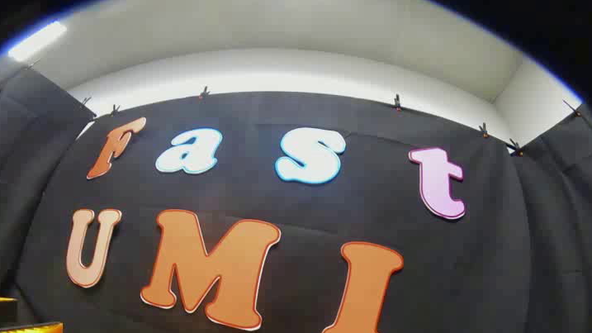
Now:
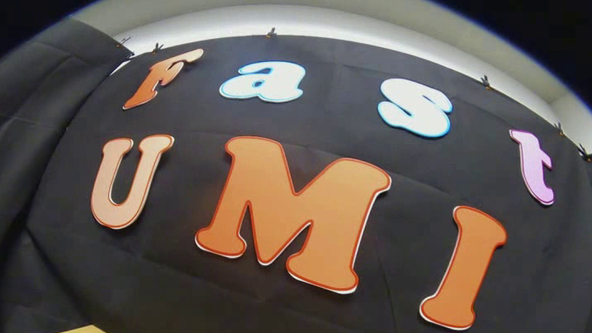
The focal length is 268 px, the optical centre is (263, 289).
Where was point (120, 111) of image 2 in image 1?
[85, 181]
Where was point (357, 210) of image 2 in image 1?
[254, 262]
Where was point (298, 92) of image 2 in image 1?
[213, 162]
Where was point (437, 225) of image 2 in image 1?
[327, 264]
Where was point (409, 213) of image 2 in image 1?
[302, 256]
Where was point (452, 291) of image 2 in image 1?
[349, 319]
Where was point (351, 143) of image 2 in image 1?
[251, 203]
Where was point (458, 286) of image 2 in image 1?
[355, 314]
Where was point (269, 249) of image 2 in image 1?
[192, 300]
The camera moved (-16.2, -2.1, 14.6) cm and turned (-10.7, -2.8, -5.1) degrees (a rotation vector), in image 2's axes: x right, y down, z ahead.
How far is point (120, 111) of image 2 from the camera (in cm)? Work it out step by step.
In image 1: (85, 181)
Lens distortion: too large to triangulate
Depth ≈ 62.9 cm
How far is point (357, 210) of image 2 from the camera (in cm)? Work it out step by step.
In image 1: (254, 262)
Lens distortion: too large to triangulate
Depth ≈ 48.4 cm
